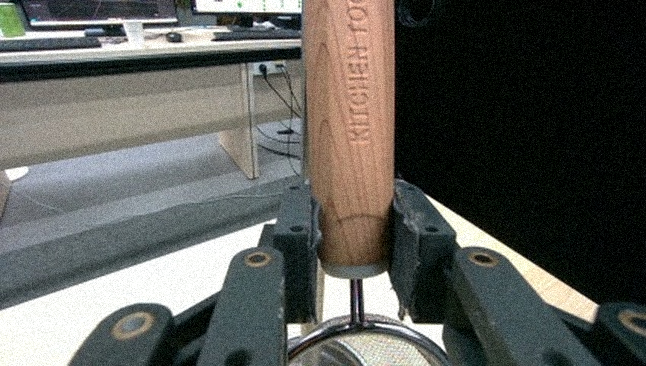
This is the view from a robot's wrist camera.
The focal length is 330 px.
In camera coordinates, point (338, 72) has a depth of 0.3 ft.
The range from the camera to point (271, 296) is 0.2 ft.
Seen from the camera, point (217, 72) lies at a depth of 5.1 ft.
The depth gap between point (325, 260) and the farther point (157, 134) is 4.8 ft.
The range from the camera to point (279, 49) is 4.7 ft.
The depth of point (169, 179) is 6.3 ft.
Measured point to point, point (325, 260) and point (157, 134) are 5.5 ft apart.
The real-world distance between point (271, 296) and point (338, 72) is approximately 0.2 ft.
